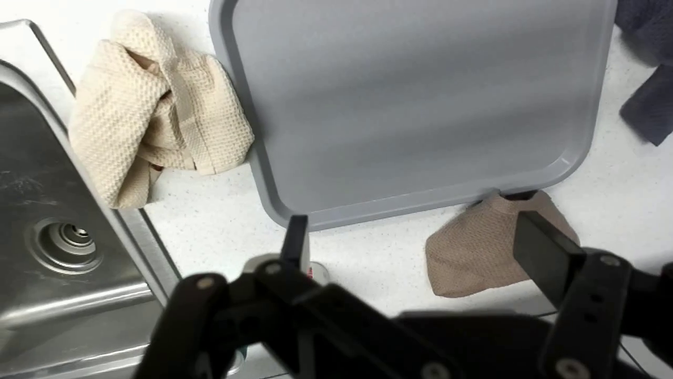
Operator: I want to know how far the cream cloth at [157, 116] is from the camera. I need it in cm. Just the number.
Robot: 37.0
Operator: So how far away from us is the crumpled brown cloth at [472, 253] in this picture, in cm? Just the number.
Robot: 50.5
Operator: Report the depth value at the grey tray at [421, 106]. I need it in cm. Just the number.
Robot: 44.6
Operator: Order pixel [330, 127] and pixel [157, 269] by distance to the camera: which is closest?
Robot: pixel [330, 127]
